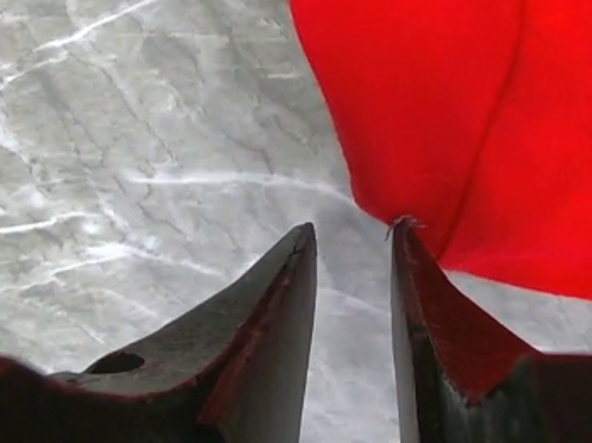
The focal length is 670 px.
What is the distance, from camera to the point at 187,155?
0.493ft

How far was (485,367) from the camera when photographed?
7.3 cm

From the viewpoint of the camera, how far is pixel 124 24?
13.2 centimetres

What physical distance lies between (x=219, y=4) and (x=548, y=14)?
0.209 feet

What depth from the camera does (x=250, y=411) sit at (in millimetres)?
92

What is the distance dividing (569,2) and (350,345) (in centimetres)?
10.8

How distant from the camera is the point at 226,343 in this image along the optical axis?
8.7 cm

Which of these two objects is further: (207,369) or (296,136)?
(296,136)

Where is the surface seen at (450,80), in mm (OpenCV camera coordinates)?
(31, -28, 128)

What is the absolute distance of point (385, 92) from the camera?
0.131m

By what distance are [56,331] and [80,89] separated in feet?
0.246

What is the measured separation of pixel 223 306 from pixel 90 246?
3.05 inches

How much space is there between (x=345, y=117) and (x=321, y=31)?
0.020 metres

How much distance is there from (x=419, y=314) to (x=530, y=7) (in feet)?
0.215

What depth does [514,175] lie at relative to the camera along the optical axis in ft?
0.463

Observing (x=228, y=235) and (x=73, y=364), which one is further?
(x=73, y=364)

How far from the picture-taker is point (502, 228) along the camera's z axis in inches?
5.88

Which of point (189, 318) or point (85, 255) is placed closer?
point (189, 318)

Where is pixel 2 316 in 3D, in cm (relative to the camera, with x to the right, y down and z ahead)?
(-7.5, 2.4, 18.4)

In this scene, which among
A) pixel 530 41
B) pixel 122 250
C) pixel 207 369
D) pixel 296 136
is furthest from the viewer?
pixel 122 250

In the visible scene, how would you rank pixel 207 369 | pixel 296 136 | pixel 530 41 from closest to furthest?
pixel 207 369 < pixel 530 41 < pixel 296 136

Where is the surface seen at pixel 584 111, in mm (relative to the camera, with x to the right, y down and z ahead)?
(60, -23, 132)

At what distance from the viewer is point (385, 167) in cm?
14.3
